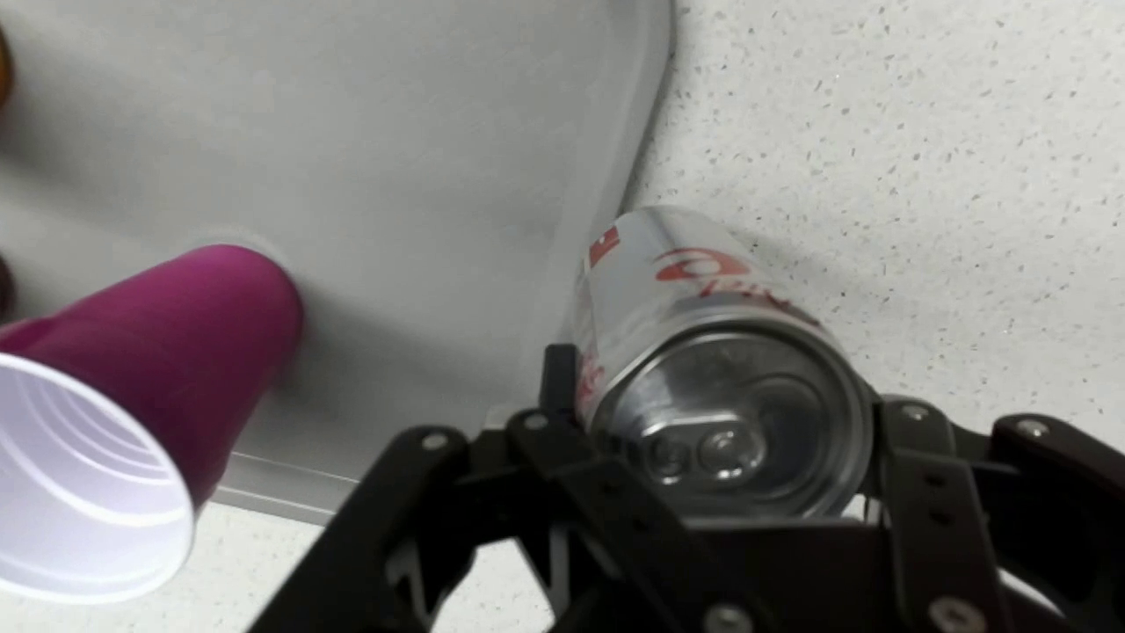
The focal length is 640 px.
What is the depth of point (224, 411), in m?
0.207
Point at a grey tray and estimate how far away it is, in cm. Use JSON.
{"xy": [384, 139], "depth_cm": 25.1}
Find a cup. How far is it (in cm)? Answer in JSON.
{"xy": [138, 374], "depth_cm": 17.9}
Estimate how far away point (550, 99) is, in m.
0.242
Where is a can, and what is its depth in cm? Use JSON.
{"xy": [724, 394], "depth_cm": 13.2}
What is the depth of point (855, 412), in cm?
13.2
